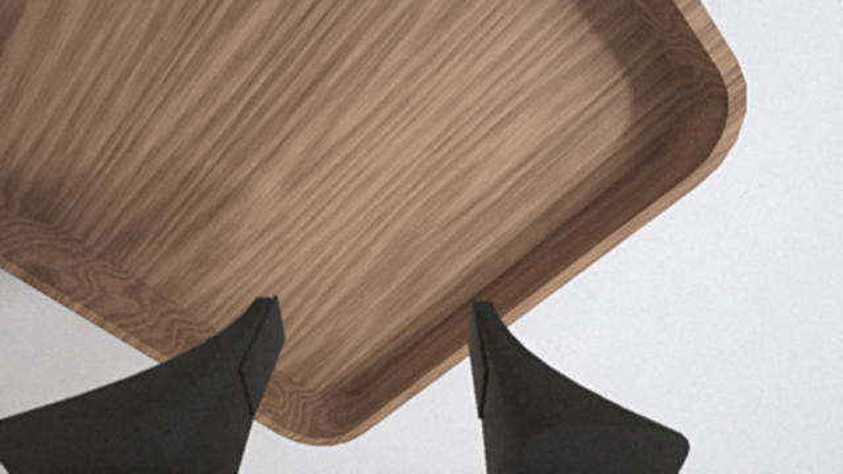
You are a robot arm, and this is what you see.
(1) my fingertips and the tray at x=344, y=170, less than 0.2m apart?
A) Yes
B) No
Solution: A
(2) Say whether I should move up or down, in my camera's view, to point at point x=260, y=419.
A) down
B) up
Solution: A
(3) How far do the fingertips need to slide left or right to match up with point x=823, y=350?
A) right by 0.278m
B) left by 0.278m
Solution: A
